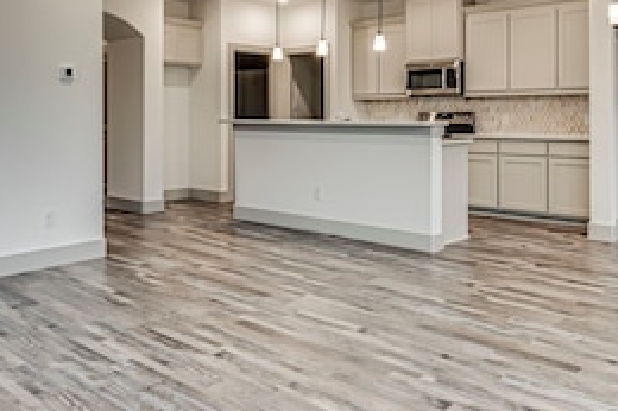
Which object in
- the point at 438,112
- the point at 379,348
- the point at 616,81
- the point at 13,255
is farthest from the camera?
the point at 438,112

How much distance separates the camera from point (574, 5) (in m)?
6.41

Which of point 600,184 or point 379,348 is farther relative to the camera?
point 600,184

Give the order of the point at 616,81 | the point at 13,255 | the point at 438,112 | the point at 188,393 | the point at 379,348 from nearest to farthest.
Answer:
1. the point at 188,393
2. the point at 379,348
3. the point at 13,255
4. the point at 616,81
5. the point at 438,112

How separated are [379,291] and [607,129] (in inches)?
116

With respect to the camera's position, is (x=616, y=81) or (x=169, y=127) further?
(x=169, y=127)

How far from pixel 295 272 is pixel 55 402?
2.29 m

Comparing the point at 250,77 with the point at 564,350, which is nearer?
the point at 564,350

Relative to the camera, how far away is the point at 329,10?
8095 mm

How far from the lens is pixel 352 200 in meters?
5.86

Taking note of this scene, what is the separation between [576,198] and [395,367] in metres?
4.39

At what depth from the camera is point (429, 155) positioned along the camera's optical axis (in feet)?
17.1

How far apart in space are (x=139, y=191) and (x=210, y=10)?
2614mm

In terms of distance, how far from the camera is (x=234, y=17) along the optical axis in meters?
8.03

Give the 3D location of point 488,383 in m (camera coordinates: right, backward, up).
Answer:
(0.76, -2.86, -0.74)

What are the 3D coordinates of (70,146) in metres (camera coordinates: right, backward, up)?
(-1.91, -4.81, 0.49)

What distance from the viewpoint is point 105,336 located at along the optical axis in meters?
3.34

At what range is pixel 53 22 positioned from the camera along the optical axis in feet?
14.8

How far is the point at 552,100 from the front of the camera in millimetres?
7096

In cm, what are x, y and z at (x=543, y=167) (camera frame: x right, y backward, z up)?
(249, -678, 45)

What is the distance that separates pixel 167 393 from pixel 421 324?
4.95ft

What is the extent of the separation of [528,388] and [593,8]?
412 centimetres

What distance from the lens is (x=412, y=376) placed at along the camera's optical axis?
9.56 ft
